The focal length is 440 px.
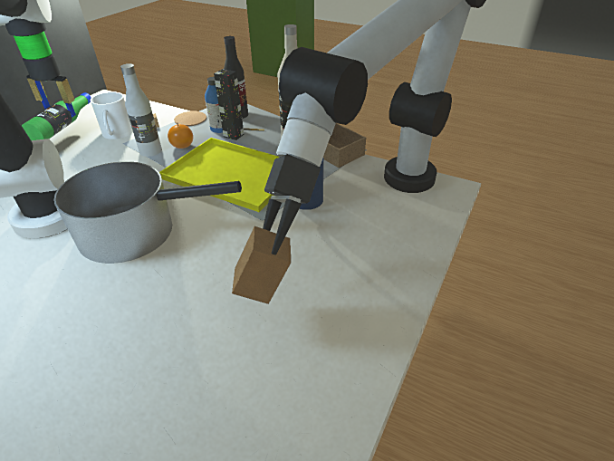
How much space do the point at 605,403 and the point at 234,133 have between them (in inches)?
63.86

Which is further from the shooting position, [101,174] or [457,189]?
[457,189]

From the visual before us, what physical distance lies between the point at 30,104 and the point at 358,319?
1.219 meters

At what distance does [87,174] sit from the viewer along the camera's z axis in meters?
0.941

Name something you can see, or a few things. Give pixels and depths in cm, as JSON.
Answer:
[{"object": "pot", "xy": [118, 196], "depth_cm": 100.5}, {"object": "coaster", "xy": [190, 118], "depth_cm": 136.8}, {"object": "box", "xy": [229, 103], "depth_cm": 119.5}, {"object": "bottle", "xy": [54, 119], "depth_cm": 116.1}]

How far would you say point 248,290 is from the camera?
2.223 feet

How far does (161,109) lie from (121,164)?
21.17 inches

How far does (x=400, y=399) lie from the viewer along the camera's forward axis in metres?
1.607

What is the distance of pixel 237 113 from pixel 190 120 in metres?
0.208

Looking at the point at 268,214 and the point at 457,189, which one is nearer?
the point at 268,214

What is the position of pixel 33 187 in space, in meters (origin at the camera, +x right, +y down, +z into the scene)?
(-0.544, -0.084, 0.891)

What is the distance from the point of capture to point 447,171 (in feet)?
9.183

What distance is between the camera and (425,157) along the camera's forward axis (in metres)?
1.023

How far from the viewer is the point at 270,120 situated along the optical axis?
1357mm

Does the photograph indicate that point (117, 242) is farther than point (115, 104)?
No

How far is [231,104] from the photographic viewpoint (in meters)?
1.194

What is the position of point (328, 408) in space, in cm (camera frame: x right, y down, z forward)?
(3.2, 26.1, 63.7)

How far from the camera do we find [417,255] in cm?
88.3
